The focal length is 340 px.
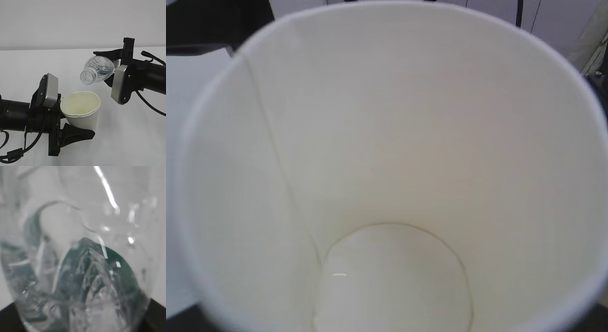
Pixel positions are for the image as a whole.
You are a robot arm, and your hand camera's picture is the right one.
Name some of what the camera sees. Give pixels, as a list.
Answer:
- paper cup (394, 173)

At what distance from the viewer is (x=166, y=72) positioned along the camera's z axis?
16.43 inches
